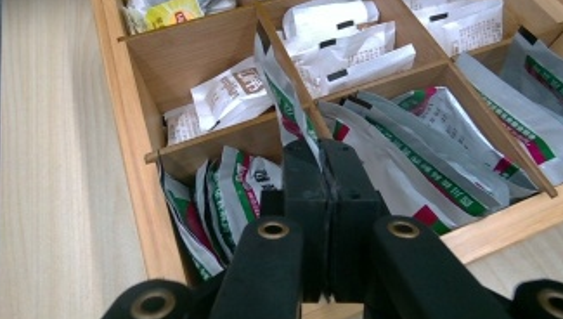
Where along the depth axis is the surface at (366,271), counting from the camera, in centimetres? 7.9cm
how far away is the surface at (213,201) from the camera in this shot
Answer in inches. 6.2in
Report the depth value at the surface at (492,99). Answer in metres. 0.165m
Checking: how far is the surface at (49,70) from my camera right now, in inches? 10.4in
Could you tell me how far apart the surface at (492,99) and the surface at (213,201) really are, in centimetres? 13.0cm
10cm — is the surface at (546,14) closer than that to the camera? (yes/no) no
